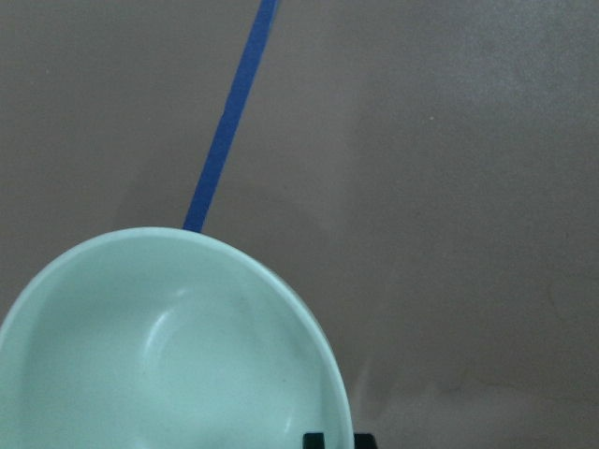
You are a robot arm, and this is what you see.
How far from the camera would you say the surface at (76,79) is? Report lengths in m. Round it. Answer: I'd estimate 0.23 meters.
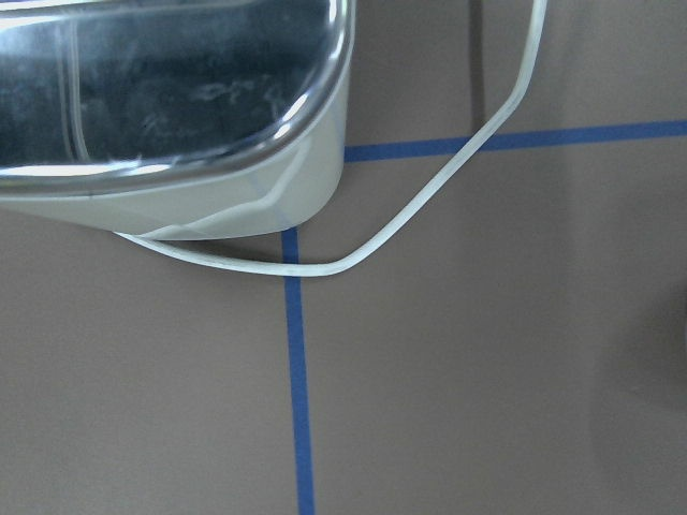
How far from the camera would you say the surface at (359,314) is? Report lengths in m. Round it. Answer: I'd estimate 0.31 meters.
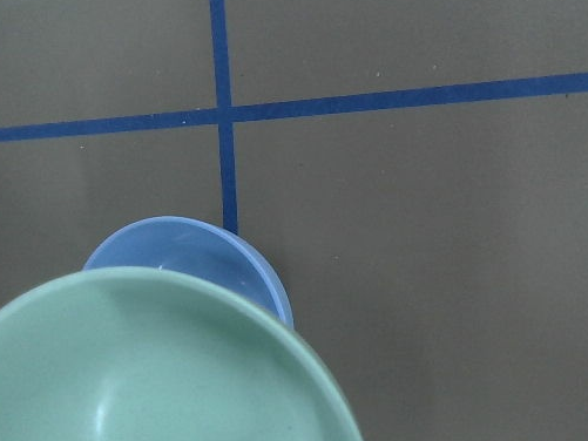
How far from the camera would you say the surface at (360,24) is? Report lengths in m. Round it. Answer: I'd estimate 0.31 meters.
